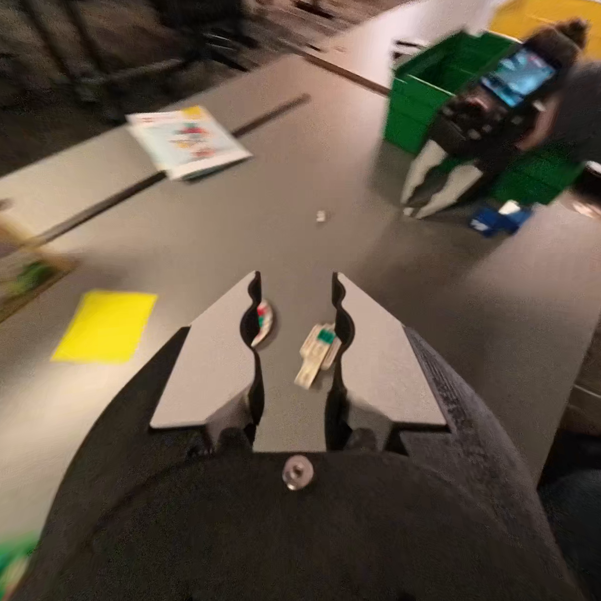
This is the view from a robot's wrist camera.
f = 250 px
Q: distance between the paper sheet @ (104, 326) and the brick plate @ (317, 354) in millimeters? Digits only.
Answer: 239
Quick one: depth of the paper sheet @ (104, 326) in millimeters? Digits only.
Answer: 282
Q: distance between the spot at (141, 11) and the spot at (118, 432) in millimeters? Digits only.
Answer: 4144
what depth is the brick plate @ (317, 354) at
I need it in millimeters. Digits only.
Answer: 252
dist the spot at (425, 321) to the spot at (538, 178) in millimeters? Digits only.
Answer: 259
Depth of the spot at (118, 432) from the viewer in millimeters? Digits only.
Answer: 60
